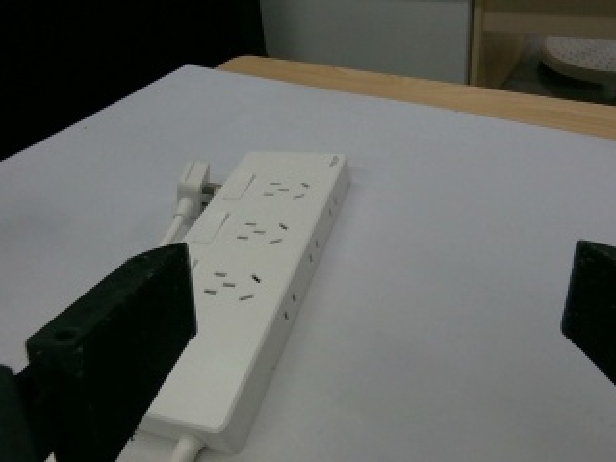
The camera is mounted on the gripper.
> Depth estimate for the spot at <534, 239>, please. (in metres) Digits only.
0.254
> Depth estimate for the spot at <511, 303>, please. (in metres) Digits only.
0.224
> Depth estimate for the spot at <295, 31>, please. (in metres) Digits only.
1.552
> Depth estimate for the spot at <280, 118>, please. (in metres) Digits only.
0.440
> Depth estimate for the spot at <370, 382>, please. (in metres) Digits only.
0.207
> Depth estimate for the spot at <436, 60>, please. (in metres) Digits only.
1.394
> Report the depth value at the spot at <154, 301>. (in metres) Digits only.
0.081
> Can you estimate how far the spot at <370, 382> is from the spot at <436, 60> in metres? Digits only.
1.417
